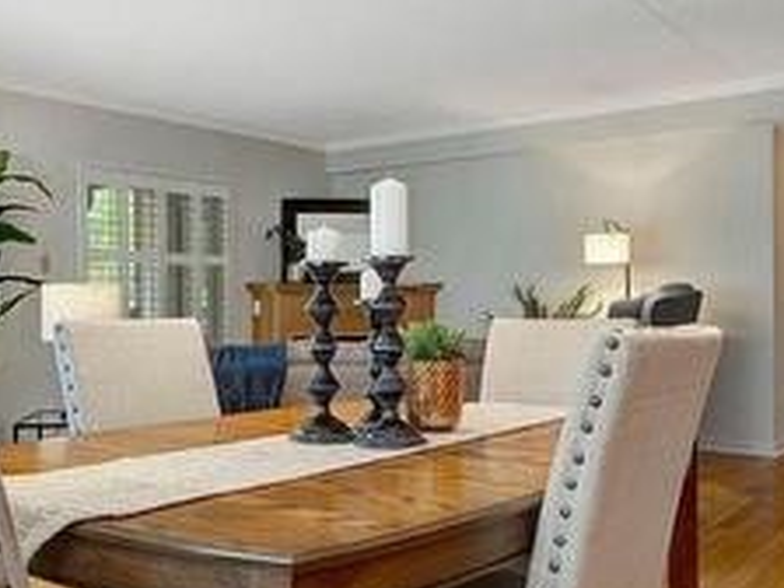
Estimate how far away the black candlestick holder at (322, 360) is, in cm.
180.4
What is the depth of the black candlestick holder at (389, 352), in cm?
176.9
